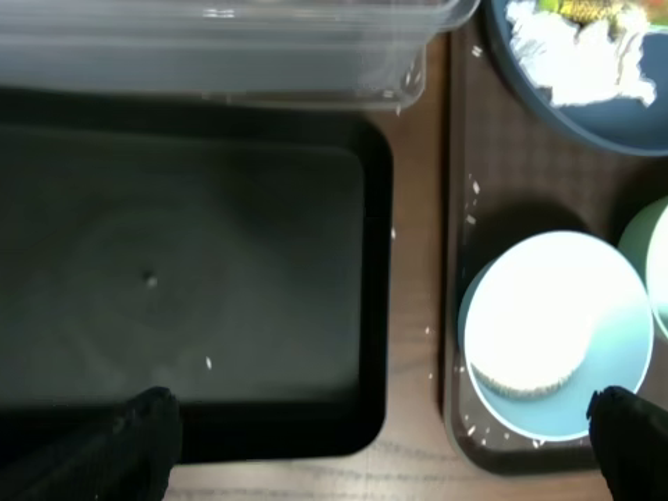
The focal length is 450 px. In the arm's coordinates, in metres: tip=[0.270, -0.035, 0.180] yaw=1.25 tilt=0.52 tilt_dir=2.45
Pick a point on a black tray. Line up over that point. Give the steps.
Black tray: pixel (162, 230)
Spot straight below the gripper: (319, 313)
Offset right in the image ≈ -0.091 m
Offset up in the image ≈ 0.050 m
Image right, in the arm's axes = (cos(yaw), sin(yaw)) = (cos(1.25), sin(1.25)) = (0.315, 0.949)
Image up, in the arm's axes = (-sin(yaw), cos(yaw)) = (-0.949, 0.315)
Move = offset right · image right + offset up · image up = -0.091 · (0.315, 0.949) + 0.050 · (-0.949, 0.315) = (-0.076, -0.071) m
New position = tip + move = (0.270, -0.035) + (-0.076, -0.071) = (0.194, -0.106) m
Distance to move = √((-0.076)² + (-0.071)²) = 0.104 m
Lined up before the move (within 0.02 m)? 0.104 ≥ 0.02, so no
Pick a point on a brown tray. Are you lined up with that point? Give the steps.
Brown tray: pixel (557, 185)
Spot straight below the gripper: (319, 313)
Offset right in the image ≈ 0.162 m
Offset up in the image ≈ 0.086 m
Image right, in the arm's axes = (cos(yaw), sin(yaw)) = (cos(1.25), sin(1.25)) = (0.315, 0.949)
Image up, in the arm's axes = (-sin(yaw), cos(yaw)) = (-0.949, 0.315)
Move = offset right · image right + offset up · image up = 0.162 · (0.315, 0.949) + 0.086 · (-0.949, 0.315) = (-0.031, 0.181) m
New position = tip + move = (0.270, -0.035) + (-0.031, 0.181) = (0.239, 0.146) m
Distance to move = √((-0.031)² + 0.181²) = 0.184 m
Lined up (within 0.02 m)? 0.184 ≥ 0.02, so no
